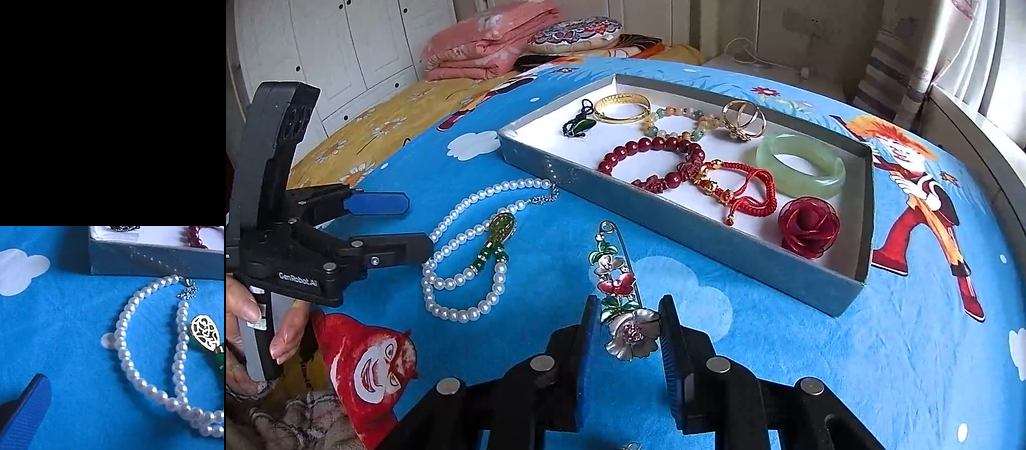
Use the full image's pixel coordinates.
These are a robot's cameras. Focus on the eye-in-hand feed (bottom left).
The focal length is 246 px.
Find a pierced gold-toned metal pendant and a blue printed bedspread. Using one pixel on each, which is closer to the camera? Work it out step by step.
Pierced gold-toned metal pendant: pixel (205, 331), depth ≈ 16.3 cm
Blue printed bedspread: pixel (48, 446), depth ≈ 10.8 cm
Depths: 10.8 < 16.3
Closer to the camera: blue printed bedspread
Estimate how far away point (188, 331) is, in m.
0.164
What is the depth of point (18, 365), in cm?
13.4
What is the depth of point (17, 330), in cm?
14.9
